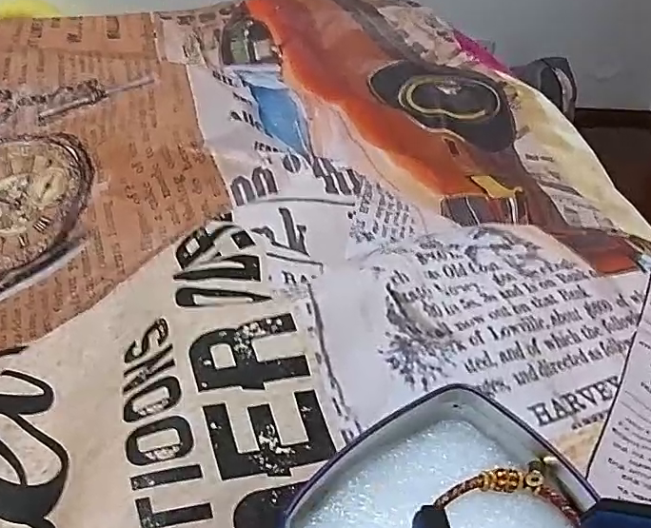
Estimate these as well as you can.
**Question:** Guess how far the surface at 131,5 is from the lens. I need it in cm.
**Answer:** 118 cm.

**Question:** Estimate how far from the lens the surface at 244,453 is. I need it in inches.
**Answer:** Approximately 7 in.

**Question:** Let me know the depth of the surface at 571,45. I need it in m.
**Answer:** Roughly 1.68 m.

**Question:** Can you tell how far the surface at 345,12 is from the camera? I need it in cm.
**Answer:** 65 cm from the camera.

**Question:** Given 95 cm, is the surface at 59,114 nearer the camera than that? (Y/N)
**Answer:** Y

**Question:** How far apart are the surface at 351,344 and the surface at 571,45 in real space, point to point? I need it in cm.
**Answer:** 181 cm or so.

